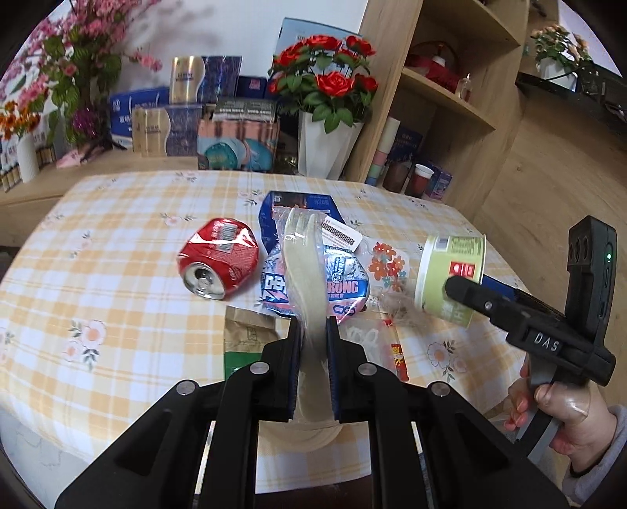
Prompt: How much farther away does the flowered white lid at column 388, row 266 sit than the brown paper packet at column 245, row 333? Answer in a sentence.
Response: The additional distance from the camera to the flowered white lid at column 388, row 266, beyond the brown paper packet at column 245, row 333, is 4.8 inches.

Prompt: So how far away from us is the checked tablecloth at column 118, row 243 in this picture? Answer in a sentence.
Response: From the viewpoint of this photo, the checked tablecloth at column 118, row 243 is 11.0 inches away.

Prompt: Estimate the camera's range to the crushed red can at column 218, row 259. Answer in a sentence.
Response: In camera coordinates, the crushed red can at column 218, row 259 has a depth of 9.6 inches.

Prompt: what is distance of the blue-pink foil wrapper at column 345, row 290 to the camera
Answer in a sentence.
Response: In camera coordinates, the blue-pink foil wrapper at column 345, row 290 has a depth of 9.7 inches.

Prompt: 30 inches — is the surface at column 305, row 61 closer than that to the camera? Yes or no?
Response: Yes

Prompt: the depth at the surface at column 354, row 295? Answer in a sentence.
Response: The surface at column 354, row 295 is at a depth of 9.6 inches.

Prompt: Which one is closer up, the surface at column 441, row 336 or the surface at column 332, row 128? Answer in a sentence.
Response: The nearer to the camera, of the surface at column 441, row 336 and the surface at column 332, row 128, is the surface at column 441, row 336.

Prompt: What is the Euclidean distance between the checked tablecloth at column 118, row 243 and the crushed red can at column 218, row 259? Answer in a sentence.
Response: The estimated distance from the crushed red can at column 218, row 259 to the checked tablecloth at column 118, row 243 is 7.9 inches.

